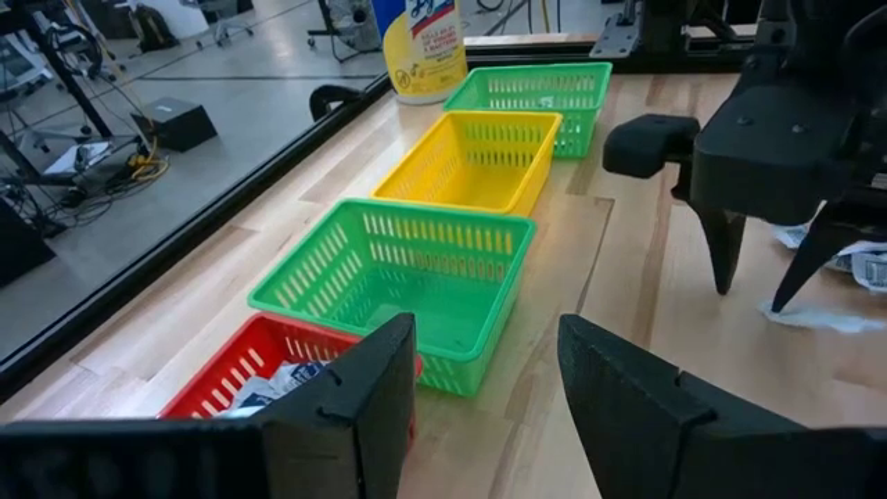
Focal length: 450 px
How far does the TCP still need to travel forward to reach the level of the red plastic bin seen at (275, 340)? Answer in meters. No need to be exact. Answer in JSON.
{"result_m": 0.13}

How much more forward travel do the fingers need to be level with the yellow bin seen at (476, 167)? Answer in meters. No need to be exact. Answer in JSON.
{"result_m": 0.35}

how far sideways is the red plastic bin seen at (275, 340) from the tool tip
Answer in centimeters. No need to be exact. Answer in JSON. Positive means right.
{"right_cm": -11}

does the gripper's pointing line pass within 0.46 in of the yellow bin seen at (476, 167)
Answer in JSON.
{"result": false}

